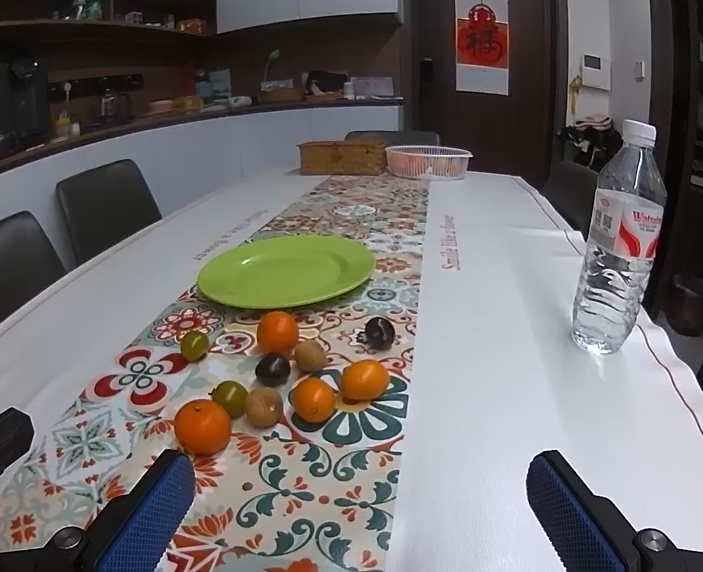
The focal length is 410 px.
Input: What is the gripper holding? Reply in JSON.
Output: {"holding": null}
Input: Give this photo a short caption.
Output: Assorted small fruits on a patterned table runner
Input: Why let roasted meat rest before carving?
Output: Resting lets the juices settle back into the meat, so less runs out when you cut it.
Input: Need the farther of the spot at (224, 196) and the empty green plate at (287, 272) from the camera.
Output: the spot at (224, 196)
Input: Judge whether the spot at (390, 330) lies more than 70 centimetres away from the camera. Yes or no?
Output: no
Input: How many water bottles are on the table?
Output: Just one
